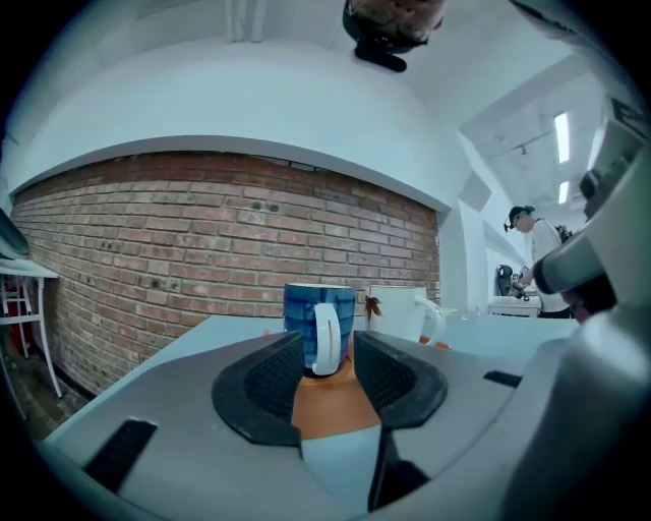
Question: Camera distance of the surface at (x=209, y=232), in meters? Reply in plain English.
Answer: In this image, the depth of the surface at (x=209, y=232) is roughly 0.493 m.

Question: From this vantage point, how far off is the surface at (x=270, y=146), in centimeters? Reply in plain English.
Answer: From the viewpoint of this photo, the surface at (x=270, y=146) is 50.0 cm away.

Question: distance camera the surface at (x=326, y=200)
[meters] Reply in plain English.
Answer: Looking through the camera, the surface at (x=326, y=200) is about 0.672 m away.

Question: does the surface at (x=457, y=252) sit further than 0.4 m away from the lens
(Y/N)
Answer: Y

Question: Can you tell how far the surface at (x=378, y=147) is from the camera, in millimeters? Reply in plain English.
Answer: The surface at (x=378, y=147) is at a depth of 659 mm.

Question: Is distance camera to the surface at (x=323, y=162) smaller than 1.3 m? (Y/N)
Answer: Y

